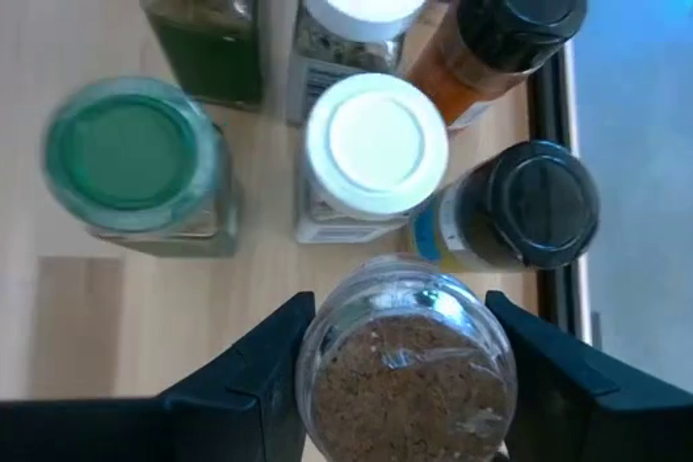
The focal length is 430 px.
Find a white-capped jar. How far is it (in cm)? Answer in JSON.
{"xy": [347, 43], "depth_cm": 14.8}
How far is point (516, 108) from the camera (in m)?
0.314
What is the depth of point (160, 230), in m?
0.117
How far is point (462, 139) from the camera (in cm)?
26.0
